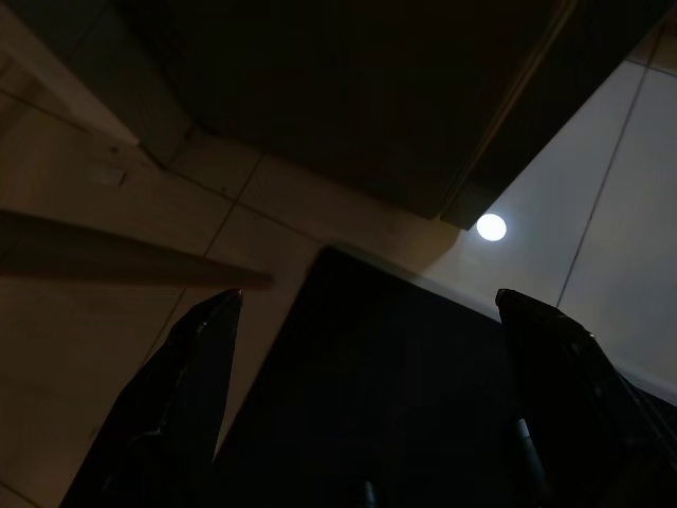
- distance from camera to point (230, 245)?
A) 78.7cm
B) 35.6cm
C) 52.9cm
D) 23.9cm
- A
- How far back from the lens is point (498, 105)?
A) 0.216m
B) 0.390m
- B
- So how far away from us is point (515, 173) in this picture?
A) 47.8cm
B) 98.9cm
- A
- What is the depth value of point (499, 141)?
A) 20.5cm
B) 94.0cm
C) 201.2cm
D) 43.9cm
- D
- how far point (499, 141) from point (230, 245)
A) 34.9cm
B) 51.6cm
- B
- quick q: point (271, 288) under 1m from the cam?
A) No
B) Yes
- B
